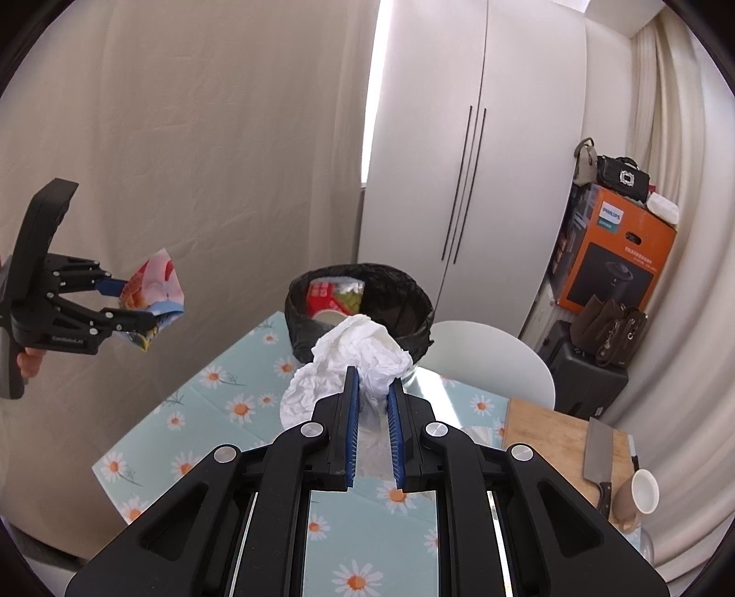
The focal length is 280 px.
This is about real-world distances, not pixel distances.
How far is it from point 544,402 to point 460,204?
999mm

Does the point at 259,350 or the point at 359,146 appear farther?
the point at 359,146

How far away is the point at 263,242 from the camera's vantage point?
0.872m

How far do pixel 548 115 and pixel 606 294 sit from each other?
0.807m

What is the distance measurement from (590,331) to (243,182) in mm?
1260

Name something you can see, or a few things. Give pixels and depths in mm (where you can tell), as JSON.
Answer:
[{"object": "cutting board", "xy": [542, 432], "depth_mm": 432}, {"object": "wrapper", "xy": [154, 294], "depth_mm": 222}, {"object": "white chair", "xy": [487, 358], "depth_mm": 610}, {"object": "mug", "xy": [636, 498]}, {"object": "daisy-print table", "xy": [193, 436], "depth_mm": 379}, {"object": "bin", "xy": [359, 312]}]

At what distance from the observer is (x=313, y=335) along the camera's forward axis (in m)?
0.353

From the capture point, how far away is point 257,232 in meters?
0.827

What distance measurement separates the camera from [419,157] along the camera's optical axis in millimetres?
1199

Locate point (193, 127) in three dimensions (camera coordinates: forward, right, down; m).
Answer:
(0.475, -0.408, -0.420)

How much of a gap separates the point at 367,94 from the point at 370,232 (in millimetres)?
745

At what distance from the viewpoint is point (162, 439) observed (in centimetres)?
35.5

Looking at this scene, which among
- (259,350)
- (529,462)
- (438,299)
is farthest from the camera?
(438,299)

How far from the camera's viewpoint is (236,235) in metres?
0.749

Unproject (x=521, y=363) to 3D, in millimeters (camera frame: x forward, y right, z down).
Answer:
(572, 356, 134)

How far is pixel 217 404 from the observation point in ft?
1.465

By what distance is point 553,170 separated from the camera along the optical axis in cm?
95.1

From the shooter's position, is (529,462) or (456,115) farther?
(456,115)
